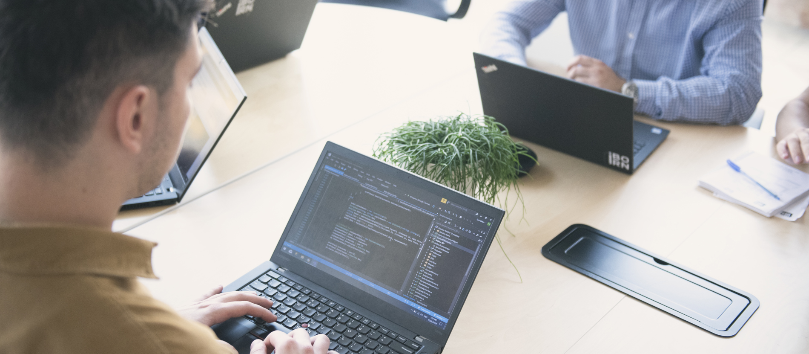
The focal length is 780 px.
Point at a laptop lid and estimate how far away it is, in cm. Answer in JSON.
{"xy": [388, 241], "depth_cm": 122.7}
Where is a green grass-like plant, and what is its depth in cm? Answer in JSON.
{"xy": [460, 156], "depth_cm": 133.7}
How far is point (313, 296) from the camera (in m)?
1.23
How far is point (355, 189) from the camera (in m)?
1.27
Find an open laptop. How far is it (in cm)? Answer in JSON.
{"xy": [566, 114], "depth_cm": 155.7}
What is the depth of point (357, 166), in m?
1.28
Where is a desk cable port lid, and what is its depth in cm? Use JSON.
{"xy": [652, 280], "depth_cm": 132.4}
